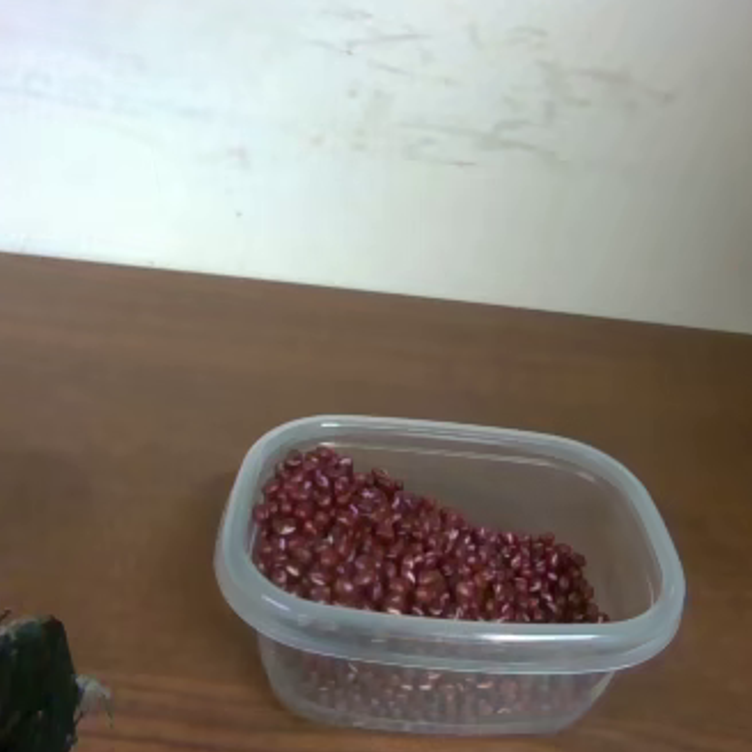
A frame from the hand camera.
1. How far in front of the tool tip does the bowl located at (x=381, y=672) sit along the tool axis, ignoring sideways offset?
114 mm
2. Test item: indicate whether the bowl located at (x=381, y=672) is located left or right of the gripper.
left
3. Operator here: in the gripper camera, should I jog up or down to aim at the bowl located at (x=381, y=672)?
down
